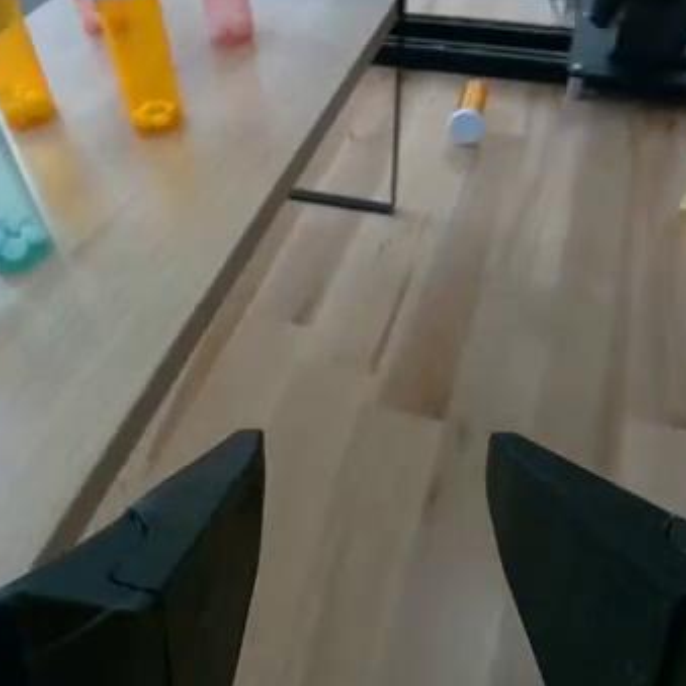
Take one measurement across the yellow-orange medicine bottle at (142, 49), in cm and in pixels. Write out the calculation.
Physical size ≈ 2.2 cm
Edge pixels: (113, 60), (166, 41)
Size in the image = √((166 − 113)² + (60 − 41)²) = 56 px
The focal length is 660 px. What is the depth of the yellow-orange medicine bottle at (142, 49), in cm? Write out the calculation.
Distance = focal length × physical size ÷ size in the image = 660 × 2.2 ÷ 56 = 25.9 cm
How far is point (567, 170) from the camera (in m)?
0.481
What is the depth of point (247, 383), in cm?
36.7
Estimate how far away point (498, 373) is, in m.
0.361
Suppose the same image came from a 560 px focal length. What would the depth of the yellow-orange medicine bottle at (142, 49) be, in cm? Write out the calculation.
Distance = focal length × physical size ÷ size in the image = 560 × 2.2 ÷ 56 = 22.0 cm
